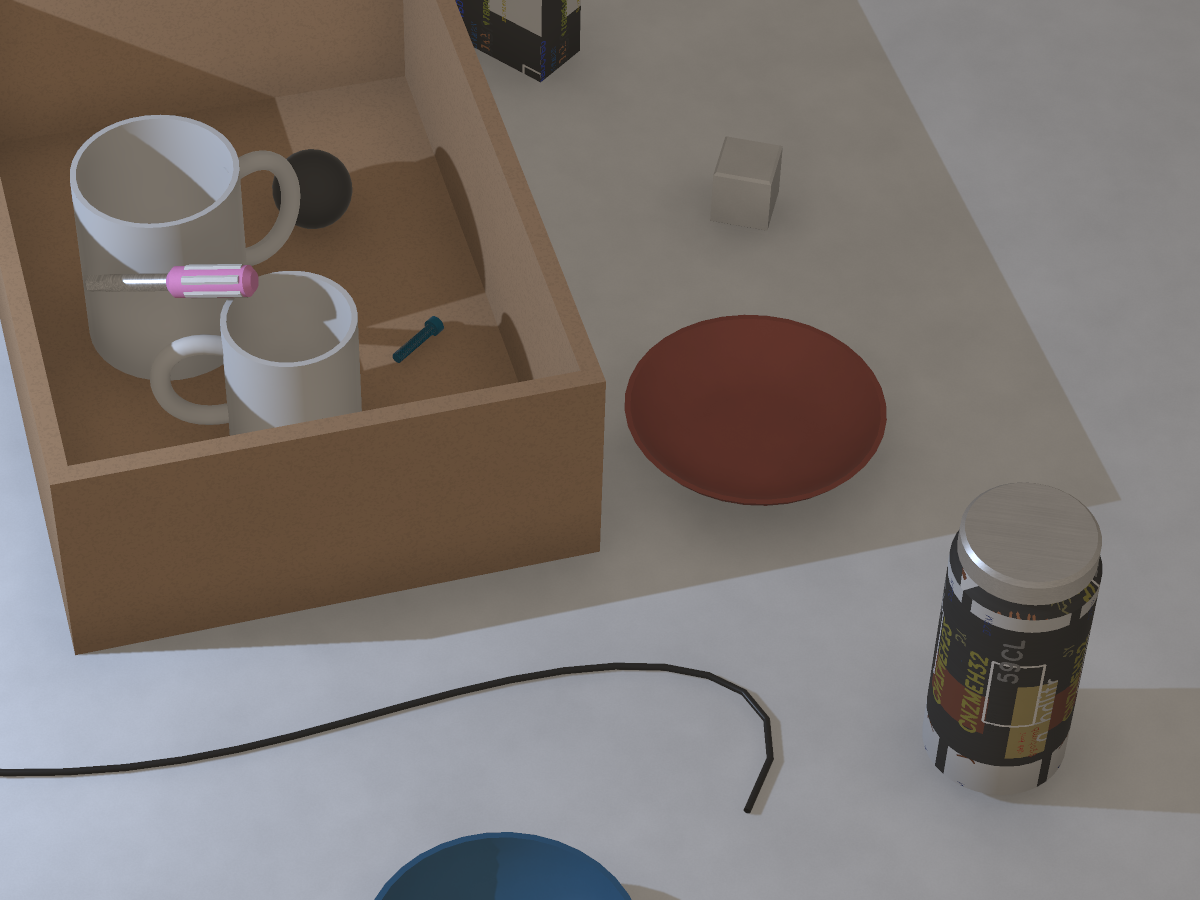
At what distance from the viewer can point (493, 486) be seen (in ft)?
5.035

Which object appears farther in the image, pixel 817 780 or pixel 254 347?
pixel 254 347

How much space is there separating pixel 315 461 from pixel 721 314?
304 millimetres

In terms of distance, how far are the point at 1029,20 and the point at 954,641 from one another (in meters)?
0.567

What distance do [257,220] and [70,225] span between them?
100mm

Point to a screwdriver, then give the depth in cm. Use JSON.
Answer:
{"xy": [184, 281], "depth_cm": 157.6}

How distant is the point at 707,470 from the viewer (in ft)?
5.331

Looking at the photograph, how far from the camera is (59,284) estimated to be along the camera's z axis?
1707 millimetres

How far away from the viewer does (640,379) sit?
1641mm

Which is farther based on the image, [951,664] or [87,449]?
[87,449]

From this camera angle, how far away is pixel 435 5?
1696mm

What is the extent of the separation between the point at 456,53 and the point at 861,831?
464 millimetres

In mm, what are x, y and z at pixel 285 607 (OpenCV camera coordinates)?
(-152, 76, 1556)

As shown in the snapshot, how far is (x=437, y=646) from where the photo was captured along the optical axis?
1.548 meters

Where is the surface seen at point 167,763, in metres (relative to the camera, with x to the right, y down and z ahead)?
(-0.200, 0.145, 1.492)

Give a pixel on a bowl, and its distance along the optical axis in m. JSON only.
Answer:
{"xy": [755, 409], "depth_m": 1.655}

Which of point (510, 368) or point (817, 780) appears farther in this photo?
point (510, 368)

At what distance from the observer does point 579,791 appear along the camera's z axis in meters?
1.490

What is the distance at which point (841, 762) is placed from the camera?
59.27 inches
